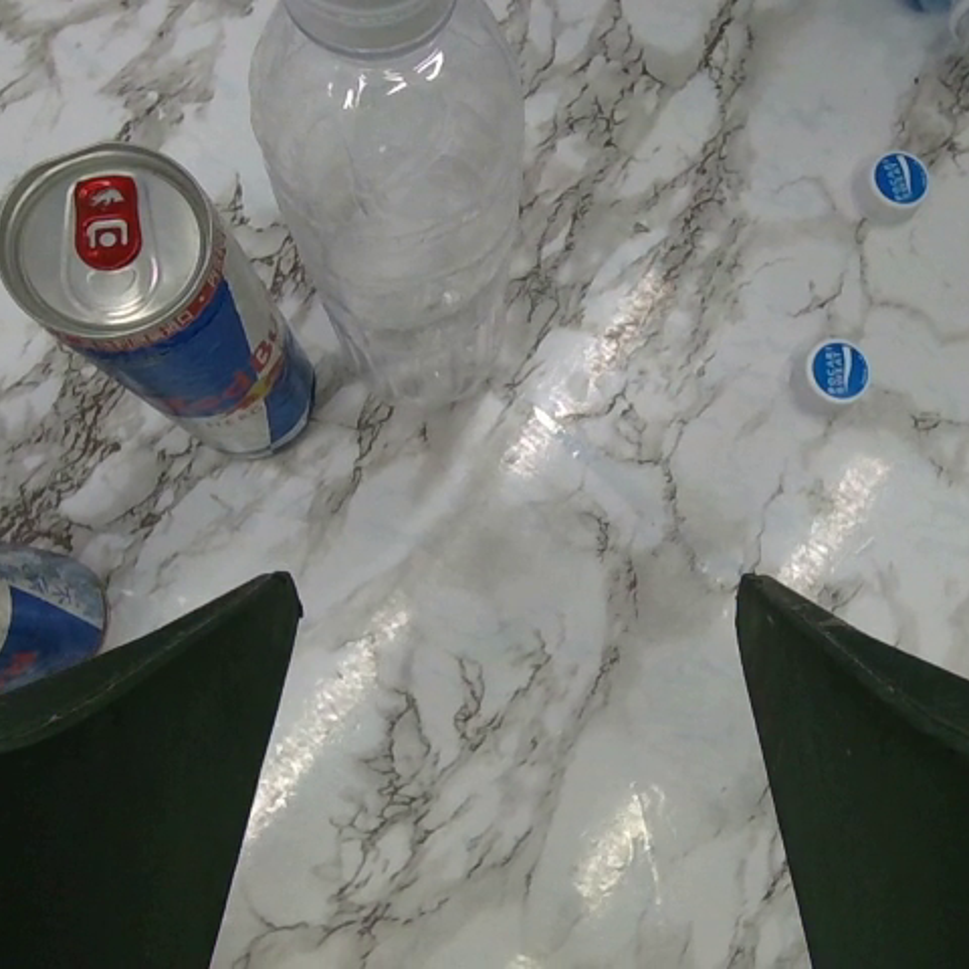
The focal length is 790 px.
(1) How far would I have to move to get from the marble worktop at pixel <562, 606> to the upright drink can at pixel <156, 303> in a straight line in centimetres?
Solution: Somewhere around 18.5 centimetres.
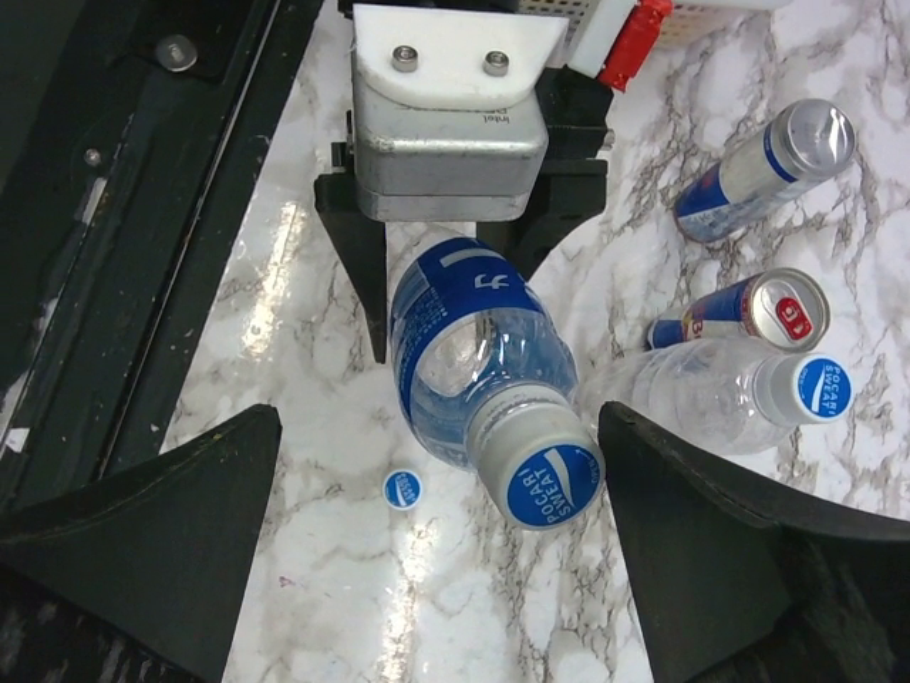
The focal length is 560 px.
(2) How far would I have to move to get from the blue-topped cap at pixel <553, 485> to the loose blue cap at pixel <403, 490> in a straight line in centimetres?
Solution: Somewhere around 27.0 centimetres.
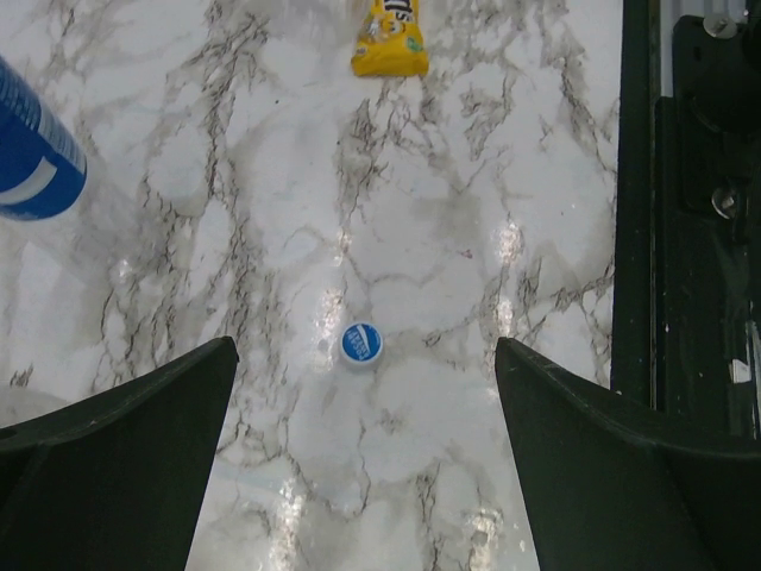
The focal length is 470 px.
(3) How far would I have to move to get from the black rail at pixel <637, 238> to the blue cap at pixel <360, 344> in a straight line in centimetres?
Solution: Somewhere around 22.9 centimetres.
